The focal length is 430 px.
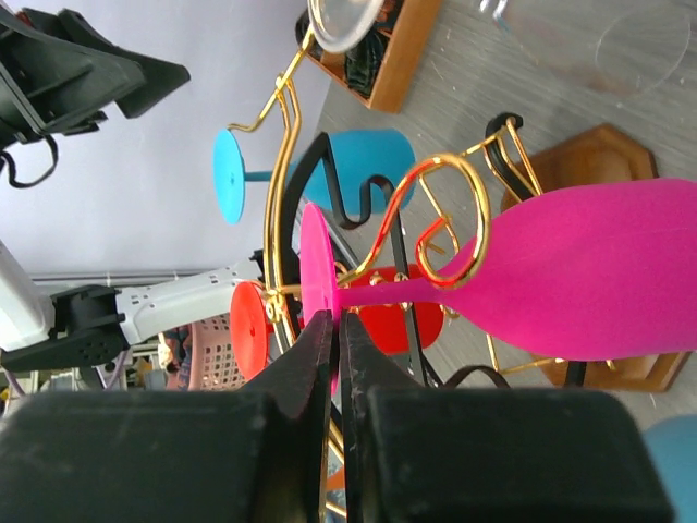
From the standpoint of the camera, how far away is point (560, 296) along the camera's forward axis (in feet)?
0.519

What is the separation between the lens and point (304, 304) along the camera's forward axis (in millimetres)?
185

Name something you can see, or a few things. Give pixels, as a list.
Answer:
- magenta plastic wine glass [588, 278]

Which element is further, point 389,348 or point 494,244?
point 389,348

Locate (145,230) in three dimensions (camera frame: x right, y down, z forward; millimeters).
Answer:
(-397, -72, 856)

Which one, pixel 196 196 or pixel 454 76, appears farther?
pixel 196 196

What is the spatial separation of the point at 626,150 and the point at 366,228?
14.88 inches

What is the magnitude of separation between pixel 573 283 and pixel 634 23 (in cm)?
30.5

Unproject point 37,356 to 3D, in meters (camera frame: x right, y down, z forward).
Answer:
(-0.360, 0.107, 0.499)

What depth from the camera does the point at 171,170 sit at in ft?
2.622

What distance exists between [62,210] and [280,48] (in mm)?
485

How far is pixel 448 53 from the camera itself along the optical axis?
505 mm

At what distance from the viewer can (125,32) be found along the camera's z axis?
0.629 meters

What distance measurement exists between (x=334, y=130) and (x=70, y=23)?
0.425 metres

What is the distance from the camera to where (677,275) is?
0.155 meters

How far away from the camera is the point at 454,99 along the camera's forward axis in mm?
499

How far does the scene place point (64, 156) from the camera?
70.6cm

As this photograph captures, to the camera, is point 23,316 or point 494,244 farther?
point 23,316
